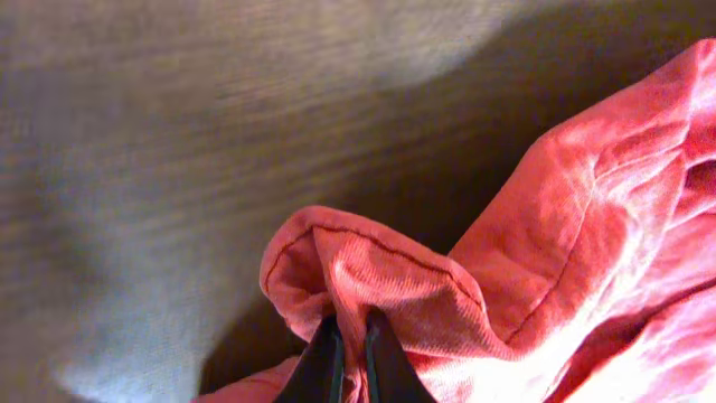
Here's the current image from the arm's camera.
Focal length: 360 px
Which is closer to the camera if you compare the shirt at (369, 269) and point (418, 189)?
Pretty sure it's the shirt at (369, 269).
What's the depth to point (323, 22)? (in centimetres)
Looks like 13.3 centimetres.
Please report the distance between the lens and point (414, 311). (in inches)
Around 3.8 inches.
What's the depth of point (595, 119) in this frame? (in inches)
About 6.2 inches.
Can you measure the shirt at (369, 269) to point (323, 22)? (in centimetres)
They're about 9.3 centimetres apart.
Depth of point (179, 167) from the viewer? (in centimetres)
Point (179, 167) sits about 13.2 centimetres away.
